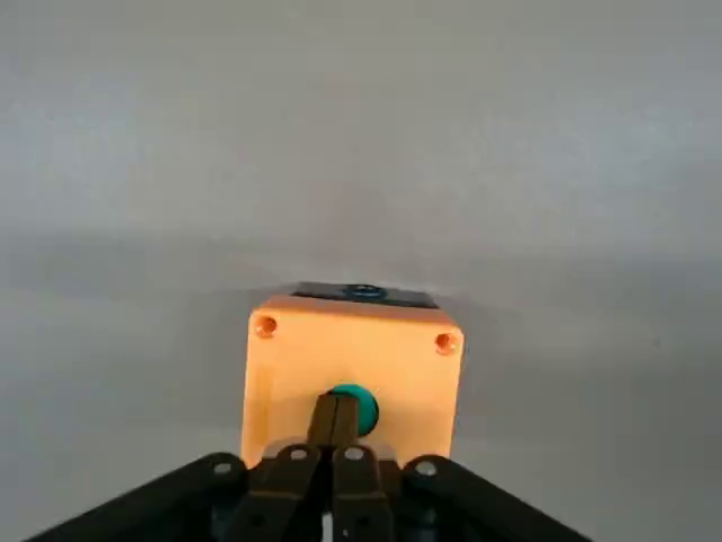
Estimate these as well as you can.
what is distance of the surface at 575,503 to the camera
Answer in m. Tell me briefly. The surface at 575,503 sits 0.247 metres from the camera.
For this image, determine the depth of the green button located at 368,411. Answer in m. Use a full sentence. Looking through the camera, the green button located at 368,411 is about 0.153 metres away.
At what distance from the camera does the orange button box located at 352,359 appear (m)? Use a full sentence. Relative to the camera, the orange button box located at 352,359 sits at a depth of 0.151 metres.
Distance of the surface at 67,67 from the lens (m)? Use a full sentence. The z-distance from the camera to the surface at 67,67 is 0.214 metres.
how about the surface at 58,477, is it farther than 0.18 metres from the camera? Yes.
